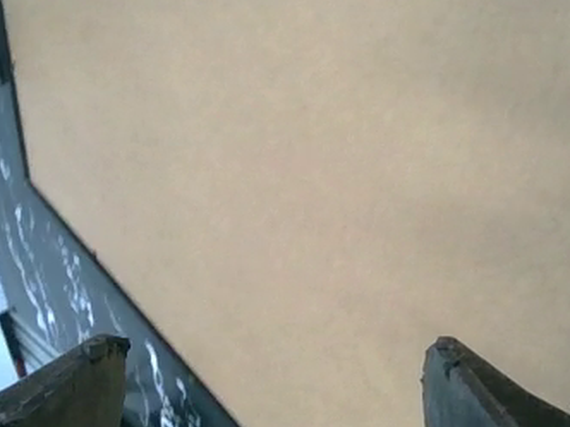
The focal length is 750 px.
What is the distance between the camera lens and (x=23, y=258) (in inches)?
27.09

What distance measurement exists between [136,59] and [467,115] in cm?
18.9

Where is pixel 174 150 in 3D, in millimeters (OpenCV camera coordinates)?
(-50, -28, 343)

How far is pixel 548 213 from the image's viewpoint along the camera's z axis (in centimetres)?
18.8

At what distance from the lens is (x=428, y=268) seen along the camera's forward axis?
9.08 inches

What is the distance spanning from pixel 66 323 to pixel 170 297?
27.0cm

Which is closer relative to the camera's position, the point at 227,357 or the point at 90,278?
the point at 227,357

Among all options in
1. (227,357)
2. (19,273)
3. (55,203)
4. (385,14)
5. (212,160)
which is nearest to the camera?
(385,14)

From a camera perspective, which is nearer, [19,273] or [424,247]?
[424,247]

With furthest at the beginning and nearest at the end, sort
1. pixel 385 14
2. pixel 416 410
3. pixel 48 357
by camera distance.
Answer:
pixel 48 357, pixel 416 410, pixel 385 14

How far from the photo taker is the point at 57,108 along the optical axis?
449mm

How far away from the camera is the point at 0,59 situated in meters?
0.491

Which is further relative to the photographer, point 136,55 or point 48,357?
point 48,357

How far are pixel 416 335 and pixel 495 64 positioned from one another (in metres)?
0.099

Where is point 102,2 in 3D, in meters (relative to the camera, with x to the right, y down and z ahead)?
(-0.084, -0.097, 0.353)

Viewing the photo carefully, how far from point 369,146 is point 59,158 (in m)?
0.295

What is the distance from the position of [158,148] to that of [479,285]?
0.622ft

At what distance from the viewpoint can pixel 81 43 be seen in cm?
38.5

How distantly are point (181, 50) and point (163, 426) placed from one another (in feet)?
1.022

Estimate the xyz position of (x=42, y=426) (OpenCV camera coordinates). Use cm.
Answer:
(-3.3, 2.9, 10.0)

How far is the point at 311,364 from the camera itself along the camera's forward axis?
0.309 m

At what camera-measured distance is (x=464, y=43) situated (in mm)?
192

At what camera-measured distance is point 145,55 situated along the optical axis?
1.099 ft
